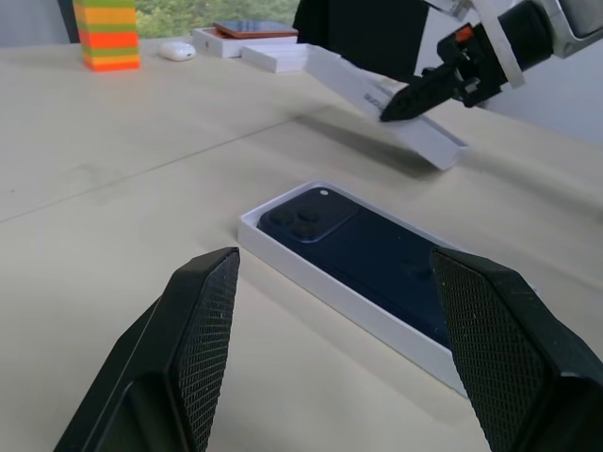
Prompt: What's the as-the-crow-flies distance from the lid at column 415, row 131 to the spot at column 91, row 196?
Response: 28.2 cm

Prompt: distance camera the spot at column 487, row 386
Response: 7.3 cm

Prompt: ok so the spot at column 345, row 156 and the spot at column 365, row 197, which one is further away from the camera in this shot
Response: the spot at column 345, row 156

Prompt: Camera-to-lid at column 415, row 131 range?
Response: 35.2 cm

